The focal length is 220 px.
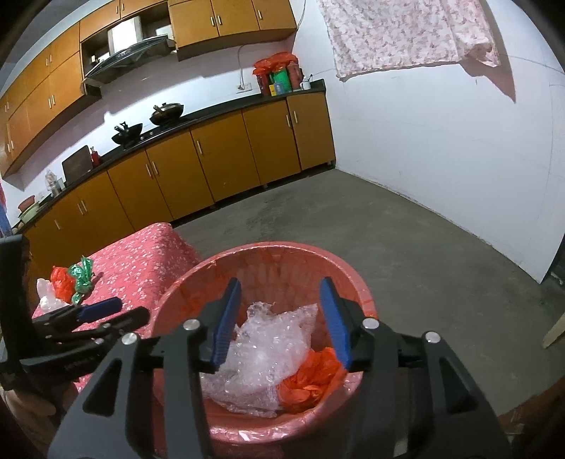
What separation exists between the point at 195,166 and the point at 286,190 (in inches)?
30.11

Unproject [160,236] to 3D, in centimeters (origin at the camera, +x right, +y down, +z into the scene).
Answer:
(-29.1, 1.4, 46.5)

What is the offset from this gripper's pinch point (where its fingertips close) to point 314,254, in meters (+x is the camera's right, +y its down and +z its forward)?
(0.042, -0.005, 0.158)

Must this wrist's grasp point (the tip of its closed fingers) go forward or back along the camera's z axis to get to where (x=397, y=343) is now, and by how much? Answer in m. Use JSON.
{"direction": "back", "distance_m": 0.064}

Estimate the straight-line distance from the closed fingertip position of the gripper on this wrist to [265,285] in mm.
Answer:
232

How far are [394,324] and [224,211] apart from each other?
1.46 m

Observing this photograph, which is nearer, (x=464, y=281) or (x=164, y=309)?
(x=164, y=309)

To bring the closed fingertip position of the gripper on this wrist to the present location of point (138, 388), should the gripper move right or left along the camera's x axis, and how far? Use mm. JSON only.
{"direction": "left", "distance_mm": 49}

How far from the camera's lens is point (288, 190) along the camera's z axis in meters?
1.77

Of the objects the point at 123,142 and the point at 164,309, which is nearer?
the point at 164,309

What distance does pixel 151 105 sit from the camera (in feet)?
5.08

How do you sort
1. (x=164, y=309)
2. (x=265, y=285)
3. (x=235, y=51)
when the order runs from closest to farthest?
(x=164, y=309) < (x=265, y=285) < (x=235, y=51)

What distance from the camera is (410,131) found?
996 millimetres

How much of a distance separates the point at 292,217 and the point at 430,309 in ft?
3.23

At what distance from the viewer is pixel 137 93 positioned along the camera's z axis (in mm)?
1430

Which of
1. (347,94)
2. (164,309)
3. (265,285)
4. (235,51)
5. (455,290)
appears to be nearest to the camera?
(164,309)

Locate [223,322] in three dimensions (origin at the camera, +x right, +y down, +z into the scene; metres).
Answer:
(-0.024, 0.038, 0.083)

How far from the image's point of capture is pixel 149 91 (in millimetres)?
1475

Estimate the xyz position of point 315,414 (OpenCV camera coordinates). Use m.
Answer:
(0.026, 0.142, 0.122)

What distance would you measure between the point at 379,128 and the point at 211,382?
1516 millimetres

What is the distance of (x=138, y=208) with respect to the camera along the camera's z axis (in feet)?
4.83

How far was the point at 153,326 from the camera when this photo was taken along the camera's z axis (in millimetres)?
232

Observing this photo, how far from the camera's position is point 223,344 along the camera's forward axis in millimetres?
77

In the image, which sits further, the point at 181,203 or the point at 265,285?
the point at 181,203

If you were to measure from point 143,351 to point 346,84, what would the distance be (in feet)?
5.73

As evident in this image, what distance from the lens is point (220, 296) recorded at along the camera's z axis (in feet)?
1.12

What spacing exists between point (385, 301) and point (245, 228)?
97.3 cm
